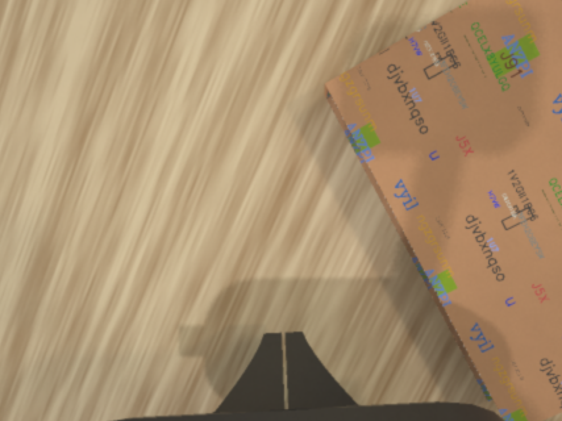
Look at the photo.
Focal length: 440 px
**what sideways move puts the gripper in line with the book? Round it. Say it as you would aloud.**
nine centimetres right

**Say the move that gets the fingers lined up with the spot at pixel (x=144, y=175). Round it. Say it as you would aloud.**
six centimetres left and five centimetres up

**Up or down in my own frame, to aim at the book?**
up

**How much reach is still needed along the approach axis to get level with the book? Round it. Say it as you would aloud.**
one centimetre

**How far is the spot at pixel (x=144, y=175) in front of your fingers, counting only the direction they point? Round it. Say it as you would aloud.**
five centimetres

